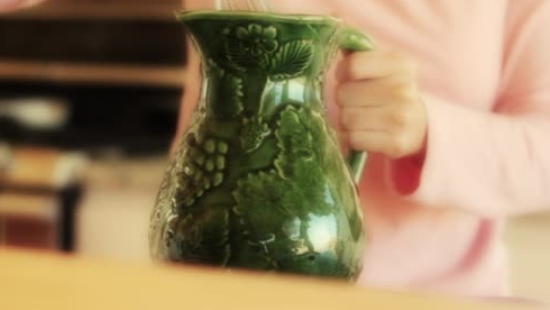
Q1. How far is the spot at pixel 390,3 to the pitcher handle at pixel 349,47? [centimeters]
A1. The actual distance between the spot at pixel 390,3 and the pitcher handle at pixel 349,47 is close to 22.7 cm.

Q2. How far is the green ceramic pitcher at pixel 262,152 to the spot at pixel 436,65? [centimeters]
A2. The actual distance between the green ceramic pitcher at pixel 262,152 and the spot at pixel 436,65 is close to 36.9 cm.

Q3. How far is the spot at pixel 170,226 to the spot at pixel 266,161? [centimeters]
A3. The actual distance between the spot at pixel 170,226 and the spot at pixel 266,161 is close to 9.6 cm.

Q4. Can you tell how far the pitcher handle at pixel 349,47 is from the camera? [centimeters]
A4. The z-distance from the camera to the pitcher handle at pixel 349,47 is 113.5 cm.

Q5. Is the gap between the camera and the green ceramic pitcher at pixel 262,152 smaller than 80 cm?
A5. nope

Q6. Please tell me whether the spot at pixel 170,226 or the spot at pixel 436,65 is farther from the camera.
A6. For the spot at pixel 170,226 versus the spot at pixel 436,65, the deeper object is the spot at pixel 436,65.

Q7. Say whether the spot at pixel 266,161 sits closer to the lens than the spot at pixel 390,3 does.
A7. yep

